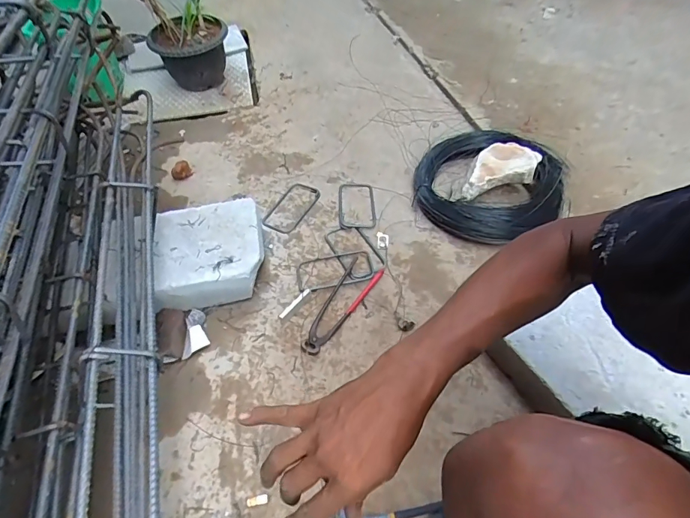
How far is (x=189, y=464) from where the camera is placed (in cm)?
59.9

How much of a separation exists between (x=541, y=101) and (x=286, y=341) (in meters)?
0.906

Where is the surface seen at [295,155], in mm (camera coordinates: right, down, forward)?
(-121, -254, 1037)

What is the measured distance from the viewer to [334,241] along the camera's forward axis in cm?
85.8

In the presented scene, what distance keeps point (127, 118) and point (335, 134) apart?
56.1 centimetres

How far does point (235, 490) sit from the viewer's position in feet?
1.887

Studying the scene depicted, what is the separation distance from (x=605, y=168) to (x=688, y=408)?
57.0cm

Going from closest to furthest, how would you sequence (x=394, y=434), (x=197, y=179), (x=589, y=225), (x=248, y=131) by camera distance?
(x=394, y=434) < (x=589, y=225) < (x=197, y=179) < (x=248, y=131)

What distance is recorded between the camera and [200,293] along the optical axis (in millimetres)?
729

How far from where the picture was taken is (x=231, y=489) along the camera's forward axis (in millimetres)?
576

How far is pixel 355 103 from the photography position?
1159 mm

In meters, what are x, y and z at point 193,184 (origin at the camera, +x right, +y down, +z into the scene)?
(-0.353, -0.175, 0.985)

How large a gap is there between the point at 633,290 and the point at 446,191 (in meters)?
0.590

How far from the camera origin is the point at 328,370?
2.241ft

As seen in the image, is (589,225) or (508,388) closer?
(589,225)

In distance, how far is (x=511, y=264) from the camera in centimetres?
38.9

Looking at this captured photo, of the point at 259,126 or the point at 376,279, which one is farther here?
the point at 259,126

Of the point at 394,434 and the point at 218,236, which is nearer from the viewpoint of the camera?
the point at 394,434

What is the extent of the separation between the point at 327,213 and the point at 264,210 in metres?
0.139

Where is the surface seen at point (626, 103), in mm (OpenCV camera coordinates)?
(718, -395, 1074)

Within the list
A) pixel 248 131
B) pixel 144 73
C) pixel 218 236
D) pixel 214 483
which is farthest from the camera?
pixel 144 73

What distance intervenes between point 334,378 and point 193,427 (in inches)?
8.74

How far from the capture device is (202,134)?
3.658 ft
